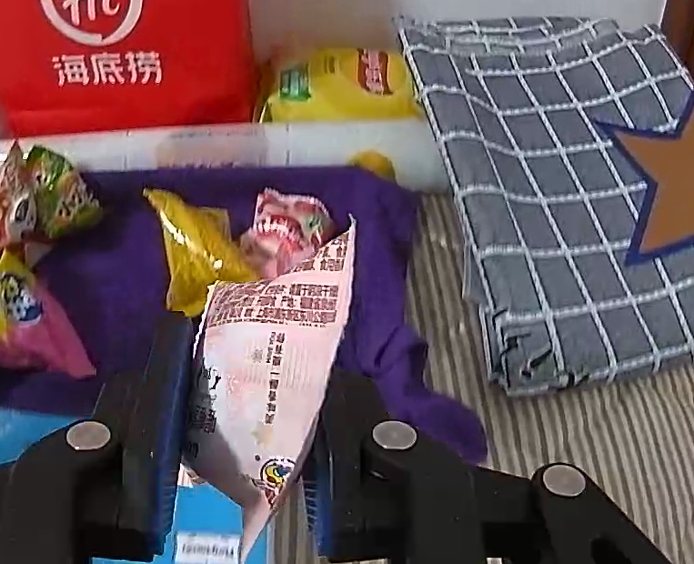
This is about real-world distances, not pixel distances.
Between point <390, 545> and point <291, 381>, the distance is 0.031 m.
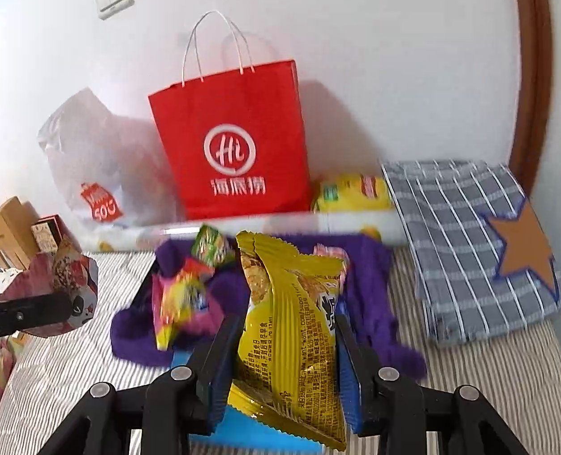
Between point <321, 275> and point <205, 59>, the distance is 0.481 m.
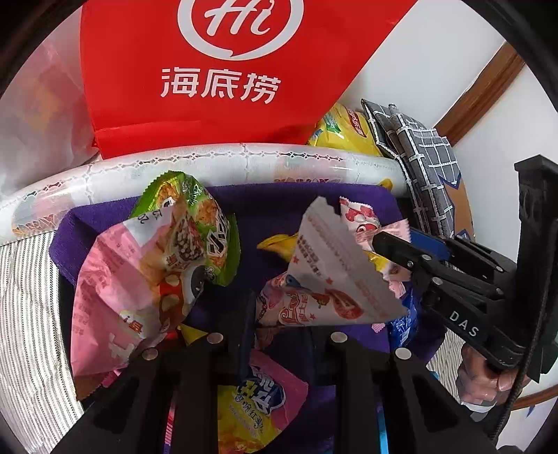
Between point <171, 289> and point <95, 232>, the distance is 0.096 m.
